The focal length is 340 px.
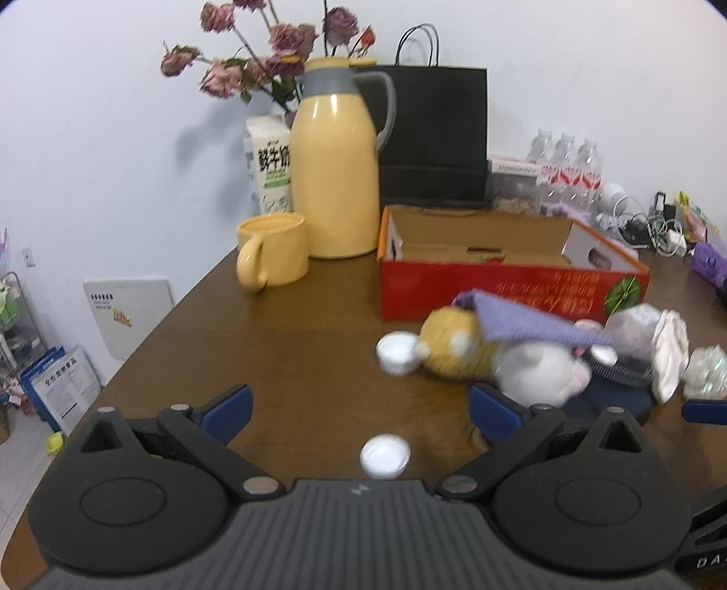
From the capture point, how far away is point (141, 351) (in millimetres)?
316

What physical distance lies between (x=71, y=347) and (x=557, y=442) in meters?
1.629

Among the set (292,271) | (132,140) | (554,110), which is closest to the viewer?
(292,271)

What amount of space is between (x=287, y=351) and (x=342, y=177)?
27.3cm

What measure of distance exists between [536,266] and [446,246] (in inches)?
9.59

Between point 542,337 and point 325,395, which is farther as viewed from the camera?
point 325,395

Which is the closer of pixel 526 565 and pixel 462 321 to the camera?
pixel 526 565

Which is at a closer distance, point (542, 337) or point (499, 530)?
point (499, 530)

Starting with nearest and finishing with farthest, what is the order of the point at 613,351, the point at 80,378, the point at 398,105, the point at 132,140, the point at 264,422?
1. the point at 264,422
2. the point at 613,351
3. the point at 398,105
4. the point at 132,140
5. the point at 80,378

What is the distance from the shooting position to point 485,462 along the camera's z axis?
2.65 inches

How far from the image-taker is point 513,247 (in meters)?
0.523

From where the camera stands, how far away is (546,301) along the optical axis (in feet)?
1.055

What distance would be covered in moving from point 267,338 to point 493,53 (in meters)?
0.723

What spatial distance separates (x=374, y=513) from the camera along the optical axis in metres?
0.052

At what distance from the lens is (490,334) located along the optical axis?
19.9 centimetres

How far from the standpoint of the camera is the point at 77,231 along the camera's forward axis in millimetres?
813

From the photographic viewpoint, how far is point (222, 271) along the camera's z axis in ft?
1.622

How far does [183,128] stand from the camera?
67.2cm

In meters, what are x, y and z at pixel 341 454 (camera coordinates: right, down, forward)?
(-0.014, 0.102, 0.212)

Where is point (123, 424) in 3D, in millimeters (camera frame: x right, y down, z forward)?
(-66, 34, 73)

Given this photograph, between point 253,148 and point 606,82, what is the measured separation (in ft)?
2.698

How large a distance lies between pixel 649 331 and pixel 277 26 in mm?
633

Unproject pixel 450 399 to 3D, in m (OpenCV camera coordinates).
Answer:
(0.070, 0.076, 0.254)
